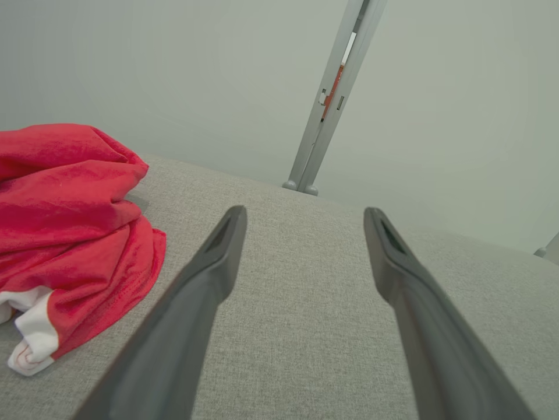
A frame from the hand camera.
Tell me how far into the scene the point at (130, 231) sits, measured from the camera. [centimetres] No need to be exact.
26 centimetres
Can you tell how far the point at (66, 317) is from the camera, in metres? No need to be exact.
0.18 metres
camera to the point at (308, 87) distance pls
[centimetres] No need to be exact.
68 centimetres
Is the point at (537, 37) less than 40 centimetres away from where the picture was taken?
no
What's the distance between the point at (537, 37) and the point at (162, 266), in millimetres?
945 millimetres
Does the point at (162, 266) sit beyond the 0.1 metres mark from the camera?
yes
